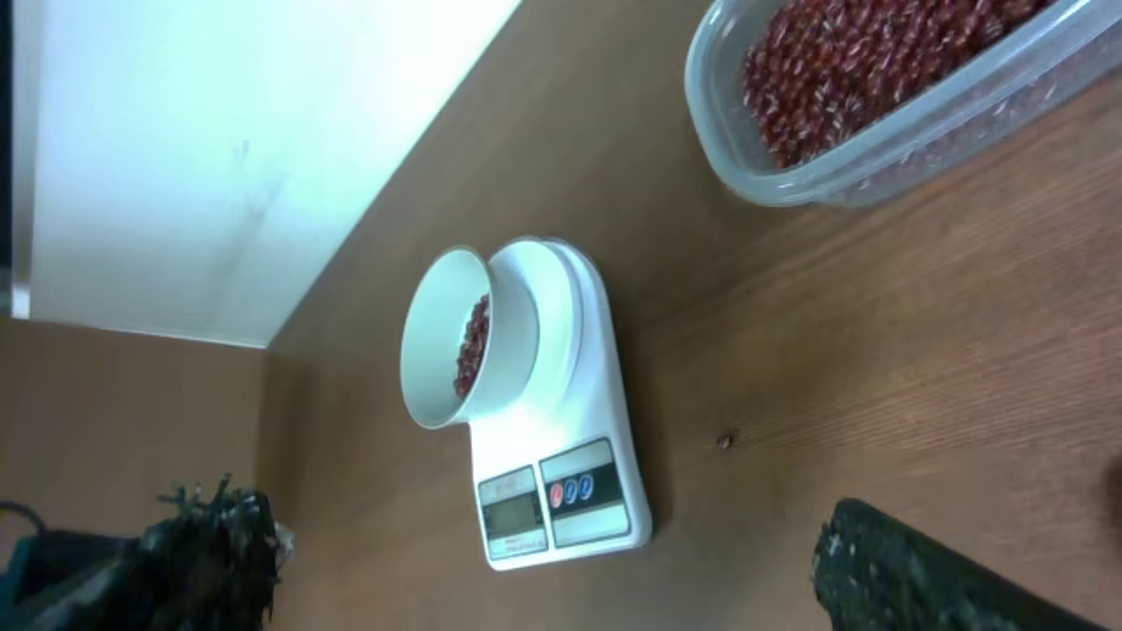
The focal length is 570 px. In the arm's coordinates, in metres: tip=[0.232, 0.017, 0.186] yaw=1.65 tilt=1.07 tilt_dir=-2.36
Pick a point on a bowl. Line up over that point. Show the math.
Bowl: at (461, 279)
Going straight down, the gripper lands at: (951, 508)
Offset right in the image: about -0.264 m
Offset up in the image: about 0.153 m
Image right, in the arm's axes = (cos(yaw), sin(yaw)) = (cos(1.65), sin(1.65)) = (-0.079, 0.997)
Image up, in the arm's axes = (-sin(yaw), cos(yaw)) = (-0.997, -0.079)
Move = offset right * image right + offset up * image up = -0.264 * (-0.079, 0.997) + 0.153 * (-0.997, -0.079) = (-0.132, -0.275) m
Goal = tip + move = (0.232, 0.017) + (-0.132, -0.275) = (0.100, -0.258) m
Distance to move = sqrt((-0.132)^2 + (-0.275)^2) = 0.305 m
Already lined up (within 0.02 m)? 0.305 >= 0.02, so no
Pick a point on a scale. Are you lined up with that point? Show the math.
Scale: at (563, 507)
Going straight down, the gripper lands at: (951, 508)
Offset right in the image: about -0.208 m
Offset up in the image: about -0.003 m
Image right, in the arm's axes = (cos(yaw), sin(yaw)) = (cos(1.65), sin(1.65)) = (-0.079, 0.997)
Image up, in the arm's axes = (-sin(yaw), cos(yaw)) = (-0.997, -0.079)
Move = offset right * image right + offset up * image up = -0.208 * (-0.079, 0.997) + (-0.003) * (-0.997, -0.079) = (0.019, -0.207) m
Goal = tip + move = (0.232, 0.017) + (0.019, -0.207) = (0.251, -0.190) m
Distance to move = sqrt(0.019^2 + (-0.207)^2) = 0.208 m
Lined up (within 0.02 m)? 0.208 >= 0.02, so no
